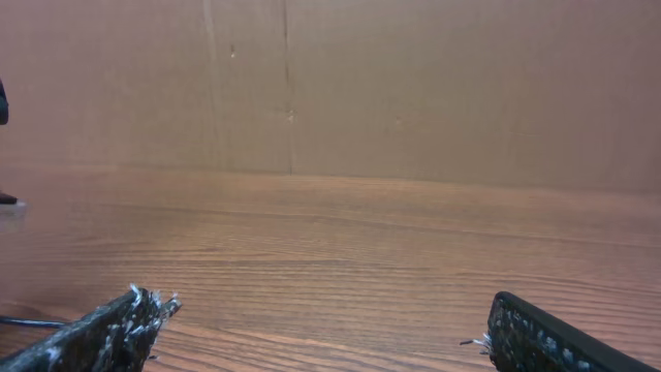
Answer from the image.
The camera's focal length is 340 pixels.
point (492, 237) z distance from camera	18 in.
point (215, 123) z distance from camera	25 in.
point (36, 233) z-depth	18 in.
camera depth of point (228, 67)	23 in.
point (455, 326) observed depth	12 in.
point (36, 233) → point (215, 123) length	13 in.
